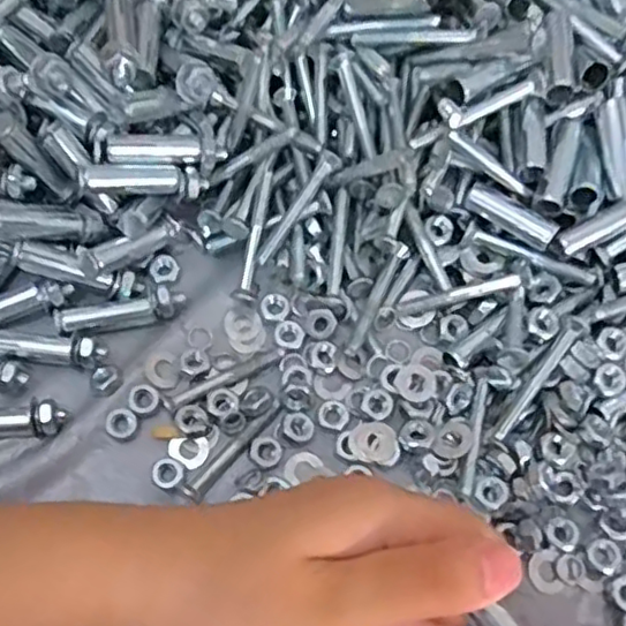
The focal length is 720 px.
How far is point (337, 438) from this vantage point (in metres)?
0.293

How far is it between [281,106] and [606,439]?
0.665 ft

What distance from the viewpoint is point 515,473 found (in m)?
0.284

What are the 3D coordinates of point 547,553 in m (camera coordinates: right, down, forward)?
(0.092, 0.095, 0.281)

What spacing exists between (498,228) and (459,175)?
0.093 feet

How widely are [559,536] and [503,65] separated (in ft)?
0.632

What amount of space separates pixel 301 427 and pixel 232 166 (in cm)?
12.2

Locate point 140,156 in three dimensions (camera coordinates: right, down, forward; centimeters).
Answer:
(-7.4, -6.4, 31.3)

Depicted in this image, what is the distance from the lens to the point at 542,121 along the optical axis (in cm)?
32.8

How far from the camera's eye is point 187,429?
28.9cm

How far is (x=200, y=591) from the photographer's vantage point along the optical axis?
0.189 m

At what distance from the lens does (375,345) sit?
31.7 centimetres

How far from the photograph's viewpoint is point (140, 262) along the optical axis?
322mm

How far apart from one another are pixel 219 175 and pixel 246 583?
201 mm

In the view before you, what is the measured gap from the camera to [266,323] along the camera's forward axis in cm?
31.9

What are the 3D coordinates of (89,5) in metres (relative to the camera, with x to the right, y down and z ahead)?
(-0.106, -0.140, 0.358)

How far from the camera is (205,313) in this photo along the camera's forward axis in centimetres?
31.7
